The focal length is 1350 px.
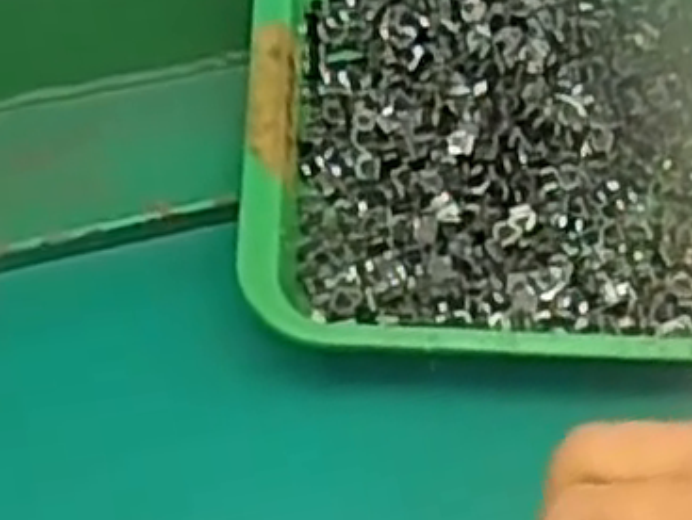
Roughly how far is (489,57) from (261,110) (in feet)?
0.217

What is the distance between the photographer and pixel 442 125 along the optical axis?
37.1 cm

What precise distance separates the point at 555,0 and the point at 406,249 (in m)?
0.094

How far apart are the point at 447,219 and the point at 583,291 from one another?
0.041 metres

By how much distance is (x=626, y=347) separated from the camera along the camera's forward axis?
329 mm

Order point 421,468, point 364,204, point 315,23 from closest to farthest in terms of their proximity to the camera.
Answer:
point 421,468
point 364,204
point 315,23

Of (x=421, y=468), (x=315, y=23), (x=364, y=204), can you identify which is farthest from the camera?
(x=315, y=23)

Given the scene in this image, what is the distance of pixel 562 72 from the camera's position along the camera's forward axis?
37.8 centimetres

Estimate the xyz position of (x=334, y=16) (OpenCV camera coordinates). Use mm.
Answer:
(-3, -72, 405)

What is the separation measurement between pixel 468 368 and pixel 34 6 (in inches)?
11.89

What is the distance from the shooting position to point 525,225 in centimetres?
36.1

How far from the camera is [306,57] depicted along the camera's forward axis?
395mm

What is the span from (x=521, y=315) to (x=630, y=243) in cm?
4.8

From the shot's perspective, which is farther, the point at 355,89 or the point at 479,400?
the point at 355,89

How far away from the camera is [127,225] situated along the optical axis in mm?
371

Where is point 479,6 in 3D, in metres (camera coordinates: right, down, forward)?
(0.039, -0.073, 0.388)

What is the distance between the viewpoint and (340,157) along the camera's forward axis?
375 millimetres

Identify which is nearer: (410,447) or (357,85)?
(410,447)

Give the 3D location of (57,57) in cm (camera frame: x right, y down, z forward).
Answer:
(-11.7, -8.2, 56.2)

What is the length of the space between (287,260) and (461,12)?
3.59 inches

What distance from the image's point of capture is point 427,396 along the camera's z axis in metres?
0.335

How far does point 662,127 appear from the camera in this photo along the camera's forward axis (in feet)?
1.253
